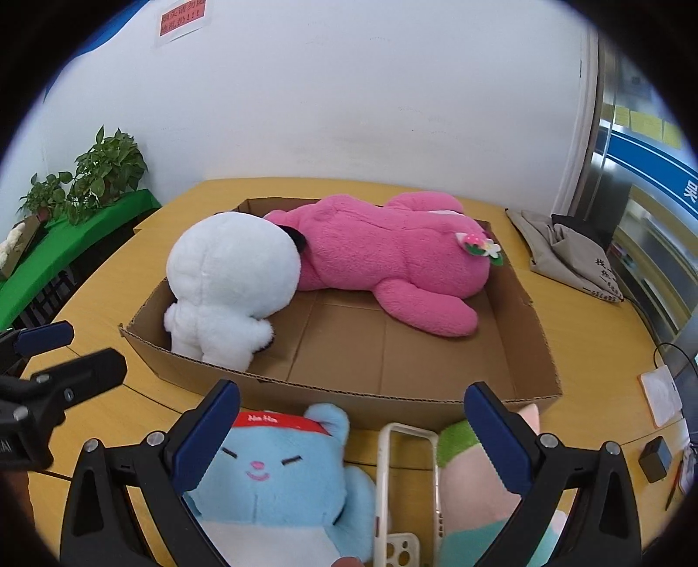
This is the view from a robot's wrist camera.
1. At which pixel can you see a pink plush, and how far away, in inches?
x=384, y=257, 13 in
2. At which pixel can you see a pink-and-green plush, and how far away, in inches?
x=471, y=484, 6 in
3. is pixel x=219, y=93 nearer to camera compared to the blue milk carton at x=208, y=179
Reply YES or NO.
I can't tell, because I don't see any blue milk carton.
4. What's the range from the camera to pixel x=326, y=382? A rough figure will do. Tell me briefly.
It's roughly 11 in from the lens.
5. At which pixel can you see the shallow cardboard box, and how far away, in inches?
x=392, y=399, 7 in
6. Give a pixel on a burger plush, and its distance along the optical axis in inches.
I don't see any burger plush in this image.
